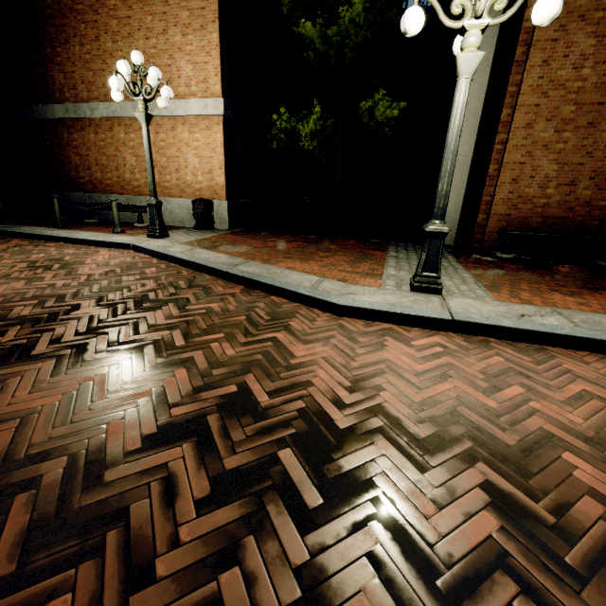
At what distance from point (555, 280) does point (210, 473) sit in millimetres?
6010

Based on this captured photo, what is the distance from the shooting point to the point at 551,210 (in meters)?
7.15

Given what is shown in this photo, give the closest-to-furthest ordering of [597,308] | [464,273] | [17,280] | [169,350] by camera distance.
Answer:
[169,350]
[597,308]
[17,280]
[464,273]

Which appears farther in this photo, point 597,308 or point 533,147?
point 533,147

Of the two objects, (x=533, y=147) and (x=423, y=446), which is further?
(x=533, y=147)

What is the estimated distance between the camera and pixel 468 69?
3.21 m

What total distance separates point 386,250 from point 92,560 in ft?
23.0

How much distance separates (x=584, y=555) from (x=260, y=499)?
133 centimetres

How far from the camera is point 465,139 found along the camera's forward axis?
7766 millimetres

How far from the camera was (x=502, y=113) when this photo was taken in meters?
6.96

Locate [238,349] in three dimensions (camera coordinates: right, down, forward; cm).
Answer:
(-57, 41, 264)

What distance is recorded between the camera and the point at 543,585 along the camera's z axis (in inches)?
43.8

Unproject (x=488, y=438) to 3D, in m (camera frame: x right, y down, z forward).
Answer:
(1.09, 0.80, 1.79)

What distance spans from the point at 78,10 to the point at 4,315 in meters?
10.7

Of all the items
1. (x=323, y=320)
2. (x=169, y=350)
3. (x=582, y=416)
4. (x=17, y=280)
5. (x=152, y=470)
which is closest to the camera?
(x=152, y=470)

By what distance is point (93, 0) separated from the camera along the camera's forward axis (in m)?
8.46

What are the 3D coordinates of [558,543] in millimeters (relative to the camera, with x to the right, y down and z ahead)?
(1052, 993, 1249)

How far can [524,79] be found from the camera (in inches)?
258

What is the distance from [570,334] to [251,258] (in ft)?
15.0

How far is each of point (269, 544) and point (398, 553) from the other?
1.66 ft

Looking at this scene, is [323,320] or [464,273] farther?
[464,273]

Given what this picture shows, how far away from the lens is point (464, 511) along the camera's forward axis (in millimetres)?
1359

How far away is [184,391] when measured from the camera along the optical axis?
6.81ft
